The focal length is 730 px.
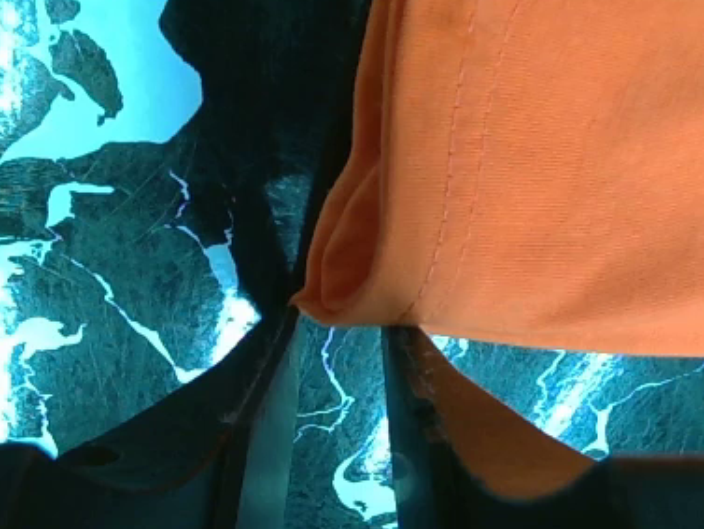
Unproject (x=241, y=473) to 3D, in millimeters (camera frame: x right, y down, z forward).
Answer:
(-12, 24, 83)

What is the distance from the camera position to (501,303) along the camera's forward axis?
0.151 metres

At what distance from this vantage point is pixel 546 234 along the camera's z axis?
141 mm

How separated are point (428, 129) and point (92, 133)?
0.180ft

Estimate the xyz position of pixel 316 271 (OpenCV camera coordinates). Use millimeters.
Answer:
(-7, 1, 139)

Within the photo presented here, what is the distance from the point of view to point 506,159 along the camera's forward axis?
12.8cm

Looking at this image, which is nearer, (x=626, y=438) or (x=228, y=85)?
(x=228, y=85)

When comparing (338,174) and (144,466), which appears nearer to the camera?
(144,466)

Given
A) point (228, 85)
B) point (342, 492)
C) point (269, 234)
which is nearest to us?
point (228, 85)

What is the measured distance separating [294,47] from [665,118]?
0.068 metres

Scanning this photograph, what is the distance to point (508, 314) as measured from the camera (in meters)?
0.154

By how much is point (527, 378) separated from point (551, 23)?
9.3 cm

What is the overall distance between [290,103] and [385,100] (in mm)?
16

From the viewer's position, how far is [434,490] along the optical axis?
79mm

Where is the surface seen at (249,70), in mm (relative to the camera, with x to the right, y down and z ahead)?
(-16, -31, 114)

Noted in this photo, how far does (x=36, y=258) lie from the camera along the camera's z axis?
5.13 inches

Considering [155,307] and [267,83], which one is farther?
[155,307]

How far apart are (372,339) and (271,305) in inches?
0.98

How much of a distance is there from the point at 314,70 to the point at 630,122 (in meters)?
0.058

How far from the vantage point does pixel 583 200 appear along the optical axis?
0.139m

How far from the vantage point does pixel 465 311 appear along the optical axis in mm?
150

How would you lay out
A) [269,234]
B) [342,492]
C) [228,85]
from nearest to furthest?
[228,85] → [269,234] → [342,492]

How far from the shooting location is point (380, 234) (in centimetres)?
13.2
